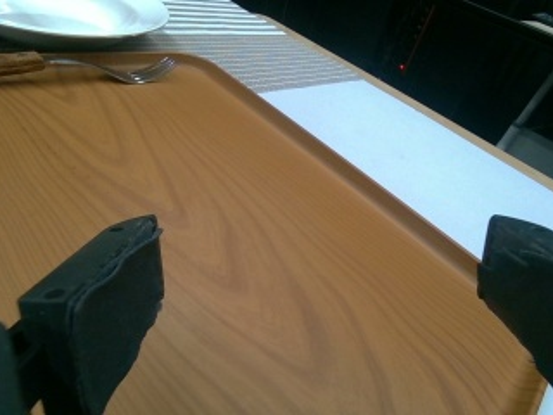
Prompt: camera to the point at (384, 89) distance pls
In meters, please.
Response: 0.510 meters

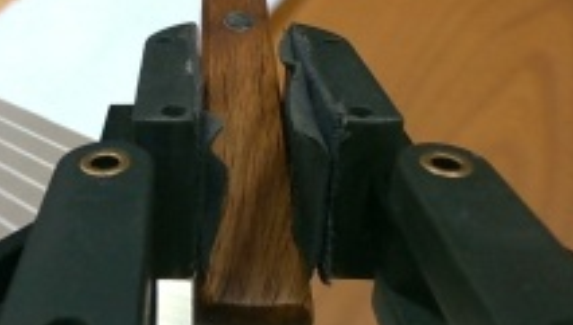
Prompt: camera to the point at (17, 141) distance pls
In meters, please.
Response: 0.321 meters

